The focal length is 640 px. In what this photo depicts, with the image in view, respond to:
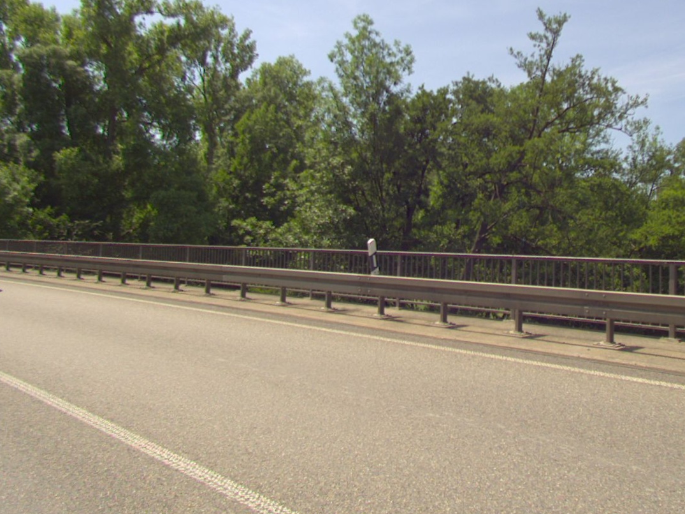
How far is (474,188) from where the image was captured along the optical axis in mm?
28941

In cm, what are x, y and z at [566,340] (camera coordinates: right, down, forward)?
(1746, 636, 4791)

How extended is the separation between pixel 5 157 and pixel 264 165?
2374cm

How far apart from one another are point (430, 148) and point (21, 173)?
142 feet

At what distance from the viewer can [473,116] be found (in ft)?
91.4

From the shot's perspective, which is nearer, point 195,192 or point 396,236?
point 396,236

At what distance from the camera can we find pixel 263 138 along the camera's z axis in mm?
69741

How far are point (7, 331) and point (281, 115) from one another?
70.0m

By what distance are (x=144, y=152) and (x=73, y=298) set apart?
4441 centimetres

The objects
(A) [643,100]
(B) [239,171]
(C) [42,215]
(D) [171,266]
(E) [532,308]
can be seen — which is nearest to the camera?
(E) [532,308]

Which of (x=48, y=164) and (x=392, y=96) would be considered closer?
(x=392, y=96)

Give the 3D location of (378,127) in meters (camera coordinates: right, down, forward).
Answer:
(1.70, -5.76, 28.81)

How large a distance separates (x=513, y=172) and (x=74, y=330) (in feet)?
73.2

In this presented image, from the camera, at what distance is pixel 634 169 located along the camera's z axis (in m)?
50.9

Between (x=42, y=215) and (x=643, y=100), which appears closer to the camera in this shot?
(x=643, y=100)

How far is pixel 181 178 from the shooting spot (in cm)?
6379

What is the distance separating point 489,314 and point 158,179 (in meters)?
50.3

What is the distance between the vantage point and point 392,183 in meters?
30.9

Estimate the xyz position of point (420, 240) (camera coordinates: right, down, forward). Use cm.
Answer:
(496, -98, 3945)

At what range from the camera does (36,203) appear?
57456 mm

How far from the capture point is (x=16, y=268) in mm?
15453

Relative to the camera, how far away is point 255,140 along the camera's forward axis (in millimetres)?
70973

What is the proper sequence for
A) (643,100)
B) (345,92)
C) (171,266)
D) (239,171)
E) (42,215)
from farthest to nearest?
(239,171) → (42,215) → (345,92) → (643,100) → (171,266)
